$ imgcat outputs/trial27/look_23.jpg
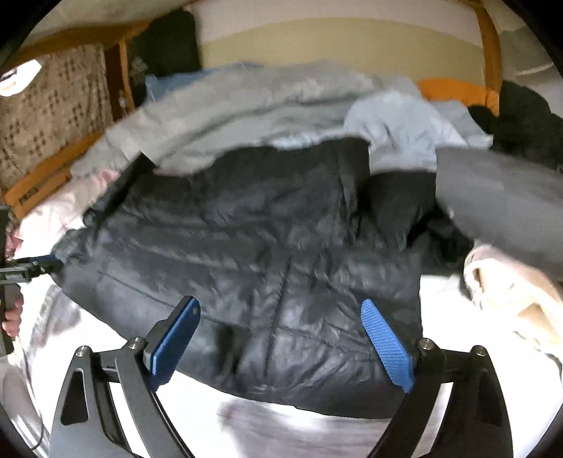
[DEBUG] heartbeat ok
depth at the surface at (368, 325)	4.1 in
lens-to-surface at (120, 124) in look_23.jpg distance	24.6 in
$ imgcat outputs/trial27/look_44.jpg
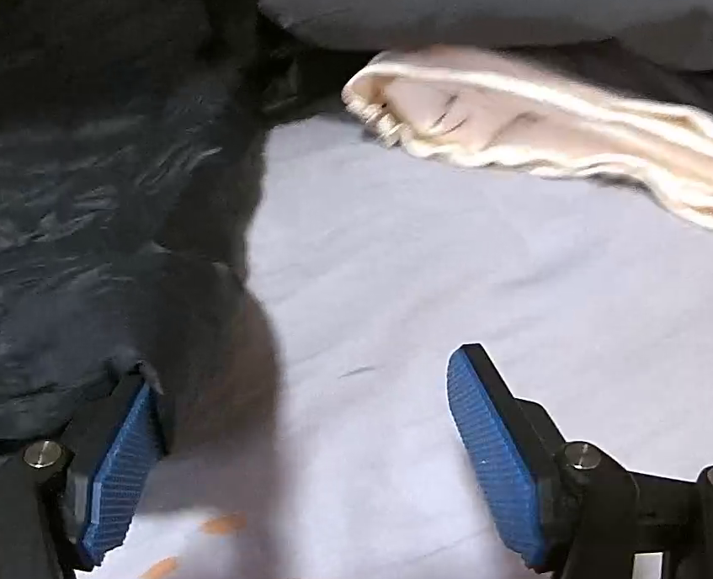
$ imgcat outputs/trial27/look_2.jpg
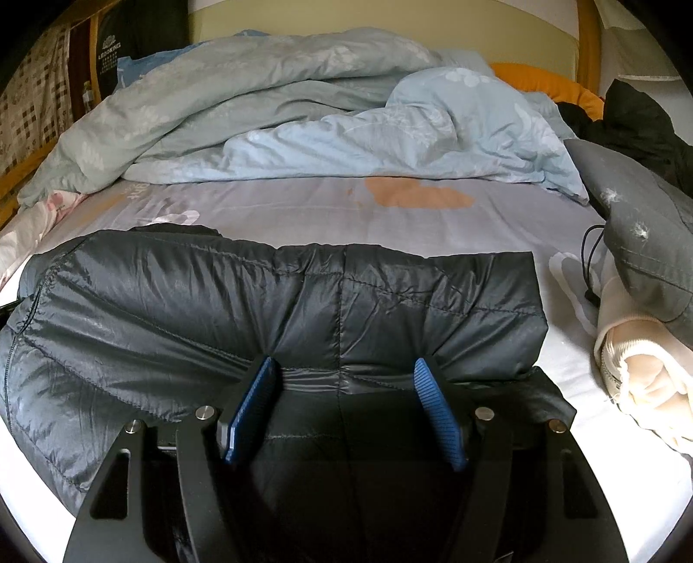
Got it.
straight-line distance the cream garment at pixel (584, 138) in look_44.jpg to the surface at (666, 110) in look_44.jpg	2.1 in
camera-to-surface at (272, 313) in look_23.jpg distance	6.6 in
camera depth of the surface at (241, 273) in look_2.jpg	4.6 in
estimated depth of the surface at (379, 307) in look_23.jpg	3.8 in
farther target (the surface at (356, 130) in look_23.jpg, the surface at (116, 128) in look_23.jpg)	The surface at (116, 128) in look_23.jpg
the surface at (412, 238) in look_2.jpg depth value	8.6 in
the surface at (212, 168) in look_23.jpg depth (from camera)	17.1 in
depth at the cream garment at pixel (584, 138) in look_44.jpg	10.5 in
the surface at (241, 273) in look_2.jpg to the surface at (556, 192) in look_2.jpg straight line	19.2 in
